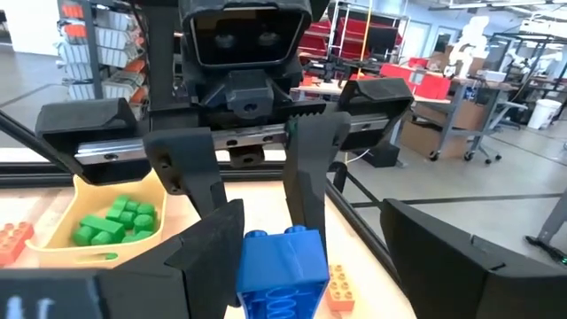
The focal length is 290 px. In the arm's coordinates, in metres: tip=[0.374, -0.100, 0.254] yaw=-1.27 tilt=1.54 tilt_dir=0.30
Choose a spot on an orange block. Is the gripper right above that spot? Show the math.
Orange block: at (339, 297)
Going straight down, the gripper lands at: (308, 233)
Offset right in the picture ≈ 0.090 m
Offset up in the picture ≈ 0.185 m (measured parallel to the ground, though from here the point appears below the landing spot)
Picture right, in the arm's axes = (cos(yaw), sin(yaw)) = (cos(-1.27), sin(-1.27)) = (0.296, -0.955)
Picture up, in the arm's axes = (-sin(yaw), cos(yaw)) = (0.955, 0.296)
Move = offset right · picture right + offset up · picture up = 0.090 · (0.296, -0.955) + 0.185 · (0.955, 0.296) = (0.203, -0.031) m
Target = tip + move = (0.374, -0.100) + (0.203, -0.031) = (0.577, -0.131) m
Length of the move = √(0.203² + (-0.031)²) = 0.205 m
Lined up (within 0.02 m)? 0.205 ≥ 0.02, so no
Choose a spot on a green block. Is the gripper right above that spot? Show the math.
Green block: at (103, 225)
Going straight down, the gripper lands at: (308, 233)
Offset right in the picture ≈ -0.251 m
Offset up in the picture ≈ 0.252 m
Picture right, in the arm's axes = (cos(yaw), sin(yaw)) = (cos(-1.27), sin(-1.27)) = (0.296, -0.955)
Picture up, in the arm's axes = (-sin(yaw), cos(yaw)) = (0.955, 0.296)
Move = offset right · picture right + offset up · picture up = -0.251 · (0.296, -0.955) + 0.252 · (0.955, 0.296) = (0.166, 0.314) m
Target = tip + move = (0.374, -0.100) + (0.166, 0.314) = (0.540, 0.214) m
Length of the move = √(0.166² + 0.314²) = 0.355 m
Lined up (within 0.02 m)? 0.355 ≥ 0.02, so no
